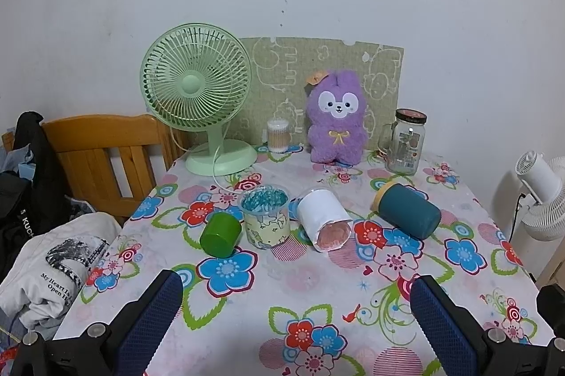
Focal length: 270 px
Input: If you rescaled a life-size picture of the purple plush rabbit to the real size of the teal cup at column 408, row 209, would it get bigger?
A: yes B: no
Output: B
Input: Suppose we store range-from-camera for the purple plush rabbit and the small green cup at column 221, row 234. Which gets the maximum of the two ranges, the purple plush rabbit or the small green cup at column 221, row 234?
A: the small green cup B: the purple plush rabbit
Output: B
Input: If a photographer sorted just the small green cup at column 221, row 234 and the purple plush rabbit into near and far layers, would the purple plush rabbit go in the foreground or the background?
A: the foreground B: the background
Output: B
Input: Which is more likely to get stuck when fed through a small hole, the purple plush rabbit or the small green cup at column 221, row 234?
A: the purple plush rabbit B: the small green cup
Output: A
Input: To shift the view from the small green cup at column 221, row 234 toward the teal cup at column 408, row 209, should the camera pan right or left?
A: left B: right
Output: B
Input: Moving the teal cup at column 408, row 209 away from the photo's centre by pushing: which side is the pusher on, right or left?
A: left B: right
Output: A
